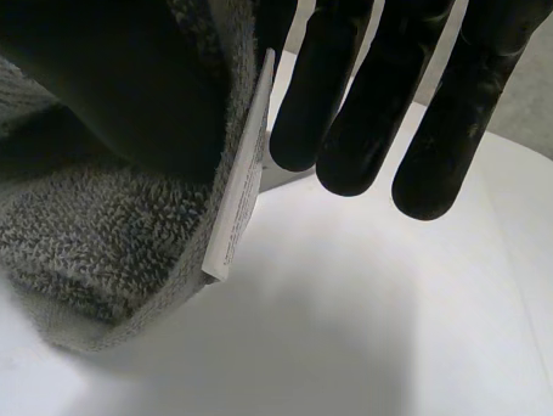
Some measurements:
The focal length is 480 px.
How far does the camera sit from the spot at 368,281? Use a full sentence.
The z-distance from the camera to the spot at 368,281 is 24.4 cm.
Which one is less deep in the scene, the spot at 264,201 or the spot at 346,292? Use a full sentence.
When the spot at 264,201 and the spot at 346,292 are compared by distance to the camera, the closer is the spot at 346,292.
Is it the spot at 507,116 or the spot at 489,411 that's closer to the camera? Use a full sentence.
Of the spot at 507,116 and the spot at 489,411, nearest the camera position is the spot at 489,411.
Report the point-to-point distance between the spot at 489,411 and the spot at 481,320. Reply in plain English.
Straight-line distance, the spot at 489,411 to the spot at 481,320: 5.9 cm.
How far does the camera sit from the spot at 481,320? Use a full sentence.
From the viewpoint of this photo, the spot at 481,320 is 24.7 cm away.
